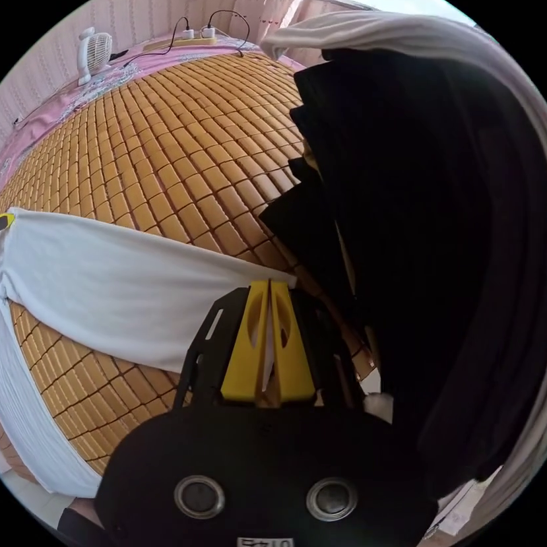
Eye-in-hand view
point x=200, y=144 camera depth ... 21.5 centimetres
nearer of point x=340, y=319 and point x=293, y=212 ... point x=293, y=212
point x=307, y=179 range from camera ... 15.5 centimetres
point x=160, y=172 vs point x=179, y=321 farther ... point x=160, y=172
